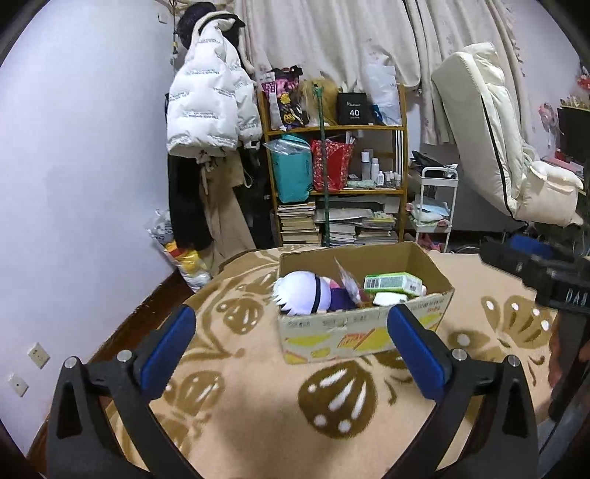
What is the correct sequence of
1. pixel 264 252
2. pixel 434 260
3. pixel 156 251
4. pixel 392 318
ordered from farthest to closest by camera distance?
pixel 156 251
pixel 264 252
pixel 434 260
pixel 392 318

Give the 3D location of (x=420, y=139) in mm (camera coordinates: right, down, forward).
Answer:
(776, -608, 1112)

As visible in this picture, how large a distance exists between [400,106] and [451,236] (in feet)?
3.197

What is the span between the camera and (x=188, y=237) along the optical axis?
3.326 feet

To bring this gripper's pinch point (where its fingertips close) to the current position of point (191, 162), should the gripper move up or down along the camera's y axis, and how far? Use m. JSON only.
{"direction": "up", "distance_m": 0.387}

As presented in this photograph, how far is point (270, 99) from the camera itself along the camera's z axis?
922 mm

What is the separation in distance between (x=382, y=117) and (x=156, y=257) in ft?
4.482

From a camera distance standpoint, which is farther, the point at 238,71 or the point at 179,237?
the point at 179,237

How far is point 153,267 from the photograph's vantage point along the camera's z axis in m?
1.065

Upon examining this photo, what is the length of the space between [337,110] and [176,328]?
3.723 ft

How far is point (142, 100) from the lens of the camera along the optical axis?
2.761 feet

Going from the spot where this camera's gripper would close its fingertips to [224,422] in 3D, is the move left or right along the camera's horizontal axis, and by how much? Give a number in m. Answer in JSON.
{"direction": "left", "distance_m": 0.091}

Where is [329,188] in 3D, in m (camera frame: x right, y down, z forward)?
(0.186, -0.256, 1.093)

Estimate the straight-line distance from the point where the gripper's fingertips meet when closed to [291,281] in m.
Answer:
0.141

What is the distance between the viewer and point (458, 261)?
486 millimetres

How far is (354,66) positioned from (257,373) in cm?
131.3

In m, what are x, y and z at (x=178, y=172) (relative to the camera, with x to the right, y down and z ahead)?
(-0.512, -0.305, 0.907)

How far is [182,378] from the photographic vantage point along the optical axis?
0.955 feet

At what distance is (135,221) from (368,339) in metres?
1.124

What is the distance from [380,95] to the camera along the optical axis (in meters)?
0.867

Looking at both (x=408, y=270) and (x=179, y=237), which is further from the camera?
(x=179, y=237)

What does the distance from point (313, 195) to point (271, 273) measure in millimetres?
718

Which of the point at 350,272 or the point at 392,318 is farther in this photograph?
the point at 350,272

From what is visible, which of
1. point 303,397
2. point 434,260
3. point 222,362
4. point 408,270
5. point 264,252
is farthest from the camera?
point 264,252

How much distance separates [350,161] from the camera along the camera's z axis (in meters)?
1.082

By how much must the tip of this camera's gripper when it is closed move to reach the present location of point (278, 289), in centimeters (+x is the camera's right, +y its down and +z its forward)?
(-1.6, 2.5, 14.1)

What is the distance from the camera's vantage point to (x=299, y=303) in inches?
10.02
